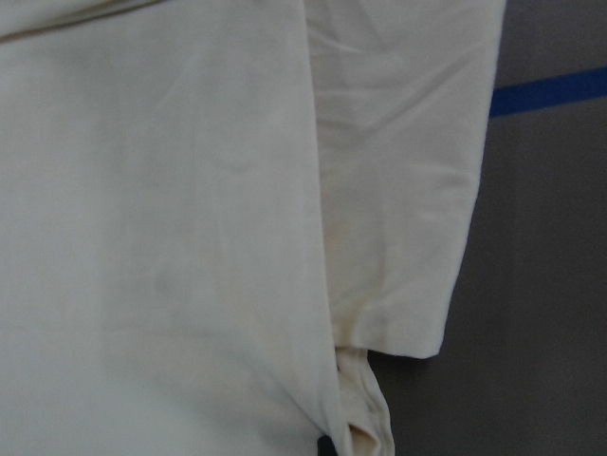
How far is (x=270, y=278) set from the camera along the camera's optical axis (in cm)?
19.4

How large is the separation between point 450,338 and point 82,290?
0.173m

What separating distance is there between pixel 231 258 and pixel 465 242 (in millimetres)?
101

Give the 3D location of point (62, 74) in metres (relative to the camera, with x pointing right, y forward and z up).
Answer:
(-0.114, 0.206, 0.072)

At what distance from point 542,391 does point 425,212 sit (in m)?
0.088

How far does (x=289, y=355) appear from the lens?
0.609 ft

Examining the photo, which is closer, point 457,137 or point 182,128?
point 457,137

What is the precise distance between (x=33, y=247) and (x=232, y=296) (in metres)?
0.105

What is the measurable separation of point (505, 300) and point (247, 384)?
115 millimetres

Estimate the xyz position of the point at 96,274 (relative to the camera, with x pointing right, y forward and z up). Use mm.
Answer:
(-101, 213, -23)

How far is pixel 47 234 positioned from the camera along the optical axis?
0.702ft

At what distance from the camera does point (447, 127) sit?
0.180 metres

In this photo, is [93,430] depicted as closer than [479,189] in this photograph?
No

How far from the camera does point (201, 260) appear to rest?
0.661 ft

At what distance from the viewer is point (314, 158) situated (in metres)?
0.191

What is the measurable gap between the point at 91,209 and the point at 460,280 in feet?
0.566

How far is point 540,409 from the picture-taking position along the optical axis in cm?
18.2

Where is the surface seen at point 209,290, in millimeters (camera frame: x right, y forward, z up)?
(-44, 200, -29)

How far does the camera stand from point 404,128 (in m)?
0.184

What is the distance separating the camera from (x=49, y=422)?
21.9 centimetres

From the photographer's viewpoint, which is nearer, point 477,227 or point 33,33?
point 477,227
